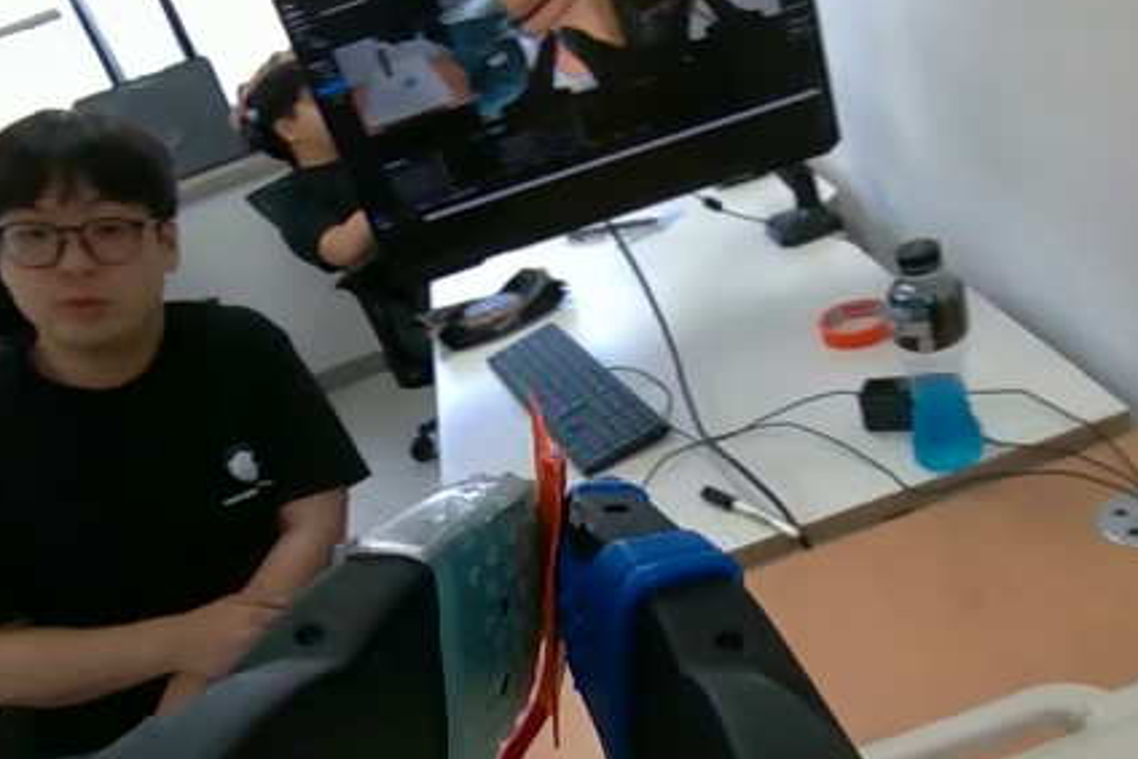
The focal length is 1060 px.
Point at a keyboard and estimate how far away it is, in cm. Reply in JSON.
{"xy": [597, 419], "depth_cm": 125.4}
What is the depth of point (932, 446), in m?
1.013
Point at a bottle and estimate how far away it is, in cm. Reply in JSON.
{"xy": [924, 299], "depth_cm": 91.4}
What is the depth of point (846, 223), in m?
1.719
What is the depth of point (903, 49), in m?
1.299
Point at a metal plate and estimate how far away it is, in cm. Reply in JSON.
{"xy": [1128, 521], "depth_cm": 89.2}
